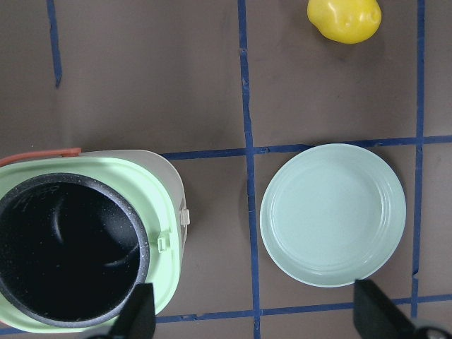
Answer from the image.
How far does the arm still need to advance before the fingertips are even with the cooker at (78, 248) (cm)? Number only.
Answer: 22.1
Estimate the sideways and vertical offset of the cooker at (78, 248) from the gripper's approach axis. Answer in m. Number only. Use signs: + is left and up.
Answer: (0.189, -0.055)
